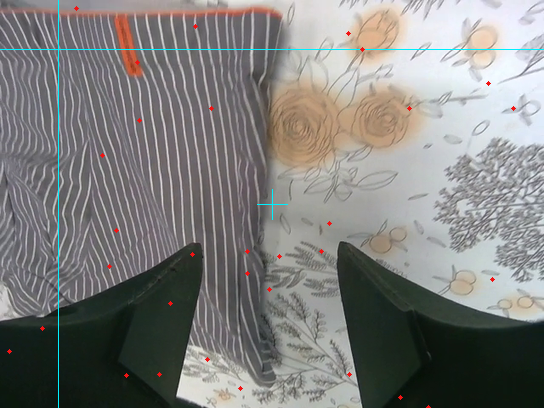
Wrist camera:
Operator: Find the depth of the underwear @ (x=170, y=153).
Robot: Approximately 21.1 cm.
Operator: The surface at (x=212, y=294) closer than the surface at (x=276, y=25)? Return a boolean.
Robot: False
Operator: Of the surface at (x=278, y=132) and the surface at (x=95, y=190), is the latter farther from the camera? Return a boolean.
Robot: True
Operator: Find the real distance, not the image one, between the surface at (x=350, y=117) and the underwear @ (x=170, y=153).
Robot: Approximately 11.3 cm.
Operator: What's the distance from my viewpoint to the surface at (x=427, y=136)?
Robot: Approximately 16.1 cm.
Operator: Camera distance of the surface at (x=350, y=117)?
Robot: Approximately 17.0 cm.
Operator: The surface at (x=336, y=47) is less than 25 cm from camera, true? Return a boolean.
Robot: True
